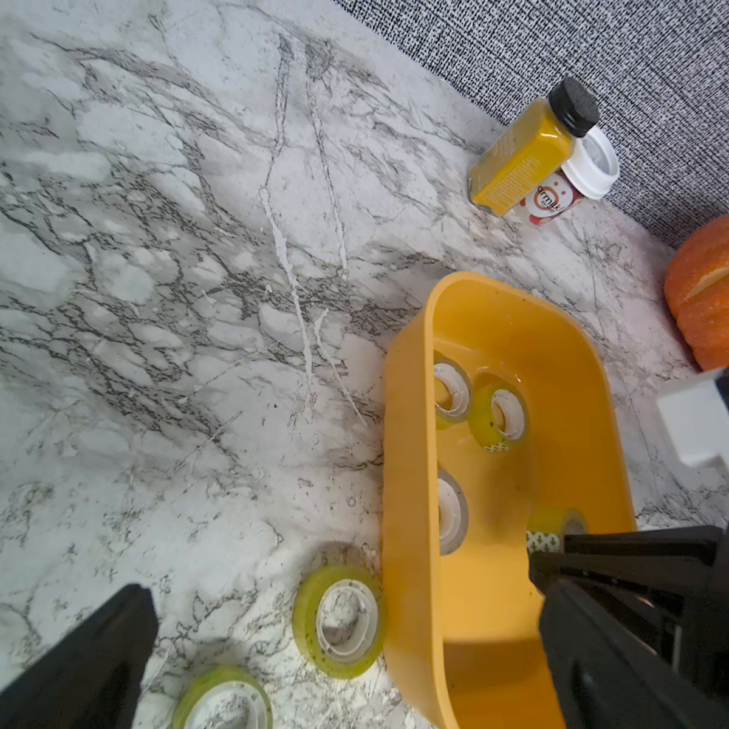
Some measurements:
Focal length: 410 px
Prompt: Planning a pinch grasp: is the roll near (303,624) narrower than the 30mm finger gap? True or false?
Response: false

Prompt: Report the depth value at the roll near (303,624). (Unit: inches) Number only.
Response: 8

